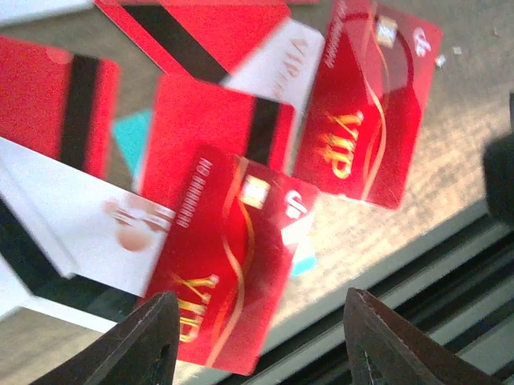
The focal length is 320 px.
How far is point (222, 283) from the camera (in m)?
0.127
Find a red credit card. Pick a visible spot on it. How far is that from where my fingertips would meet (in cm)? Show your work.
Where the fingertips would meet: at (262, 309), depth ≈ 9.5 cm
Red credit card: at (58, 94), depth ≈ 11.2 cm
Ahead = object depth − fingertip depth = 11.2 − 9.5 = 1.7 cm
Right of the fingertips ≈ -7.4 cm
Down from the fingertips ≈ -7.1 cm
Distance = √(ahead² + right² + down²) = √(1.7² + (-7.4)² + (-7.1)²) = 10.4 cm
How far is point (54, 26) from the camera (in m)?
0.111
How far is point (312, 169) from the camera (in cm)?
13.3
